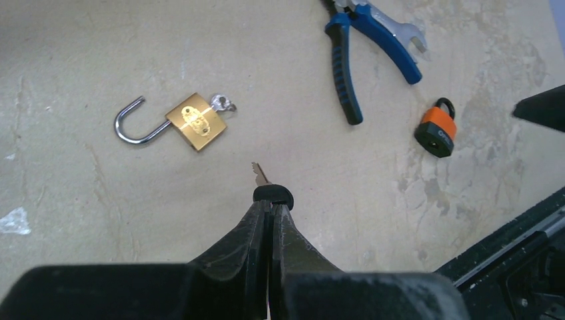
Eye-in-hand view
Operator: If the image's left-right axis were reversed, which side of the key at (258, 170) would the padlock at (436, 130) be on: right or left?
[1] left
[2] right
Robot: [1]
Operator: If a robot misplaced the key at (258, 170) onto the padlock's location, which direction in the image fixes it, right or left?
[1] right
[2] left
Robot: [2]
